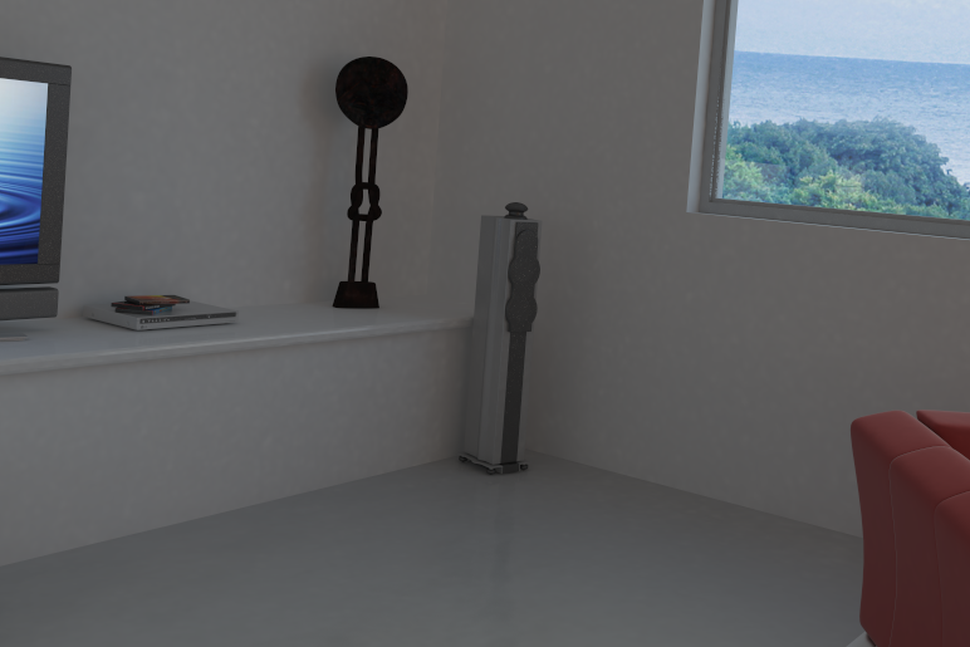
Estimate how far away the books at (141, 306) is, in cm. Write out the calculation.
Endpoints: (111, 306), (178, 303)
Actual span ≈ 24.9 cm
Span in the image = √((178 − 111)² + (306 − 303)²) = 67 px
Focal length ≈ 1110 px
Distance = focal length × actual span / span in the image = 1110 × 24.9 / 67 = 412.5 cm
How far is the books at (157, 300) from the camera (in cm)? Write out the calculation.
Endpoints: (124, 300), (190, 300)
Actual span ≈ 24.7 cm
Span in the image = 190 − 124 = 66 px
Distance = focal length × actual span / span in the image = 1110 × 24.7 / 66 = 415.4 cm
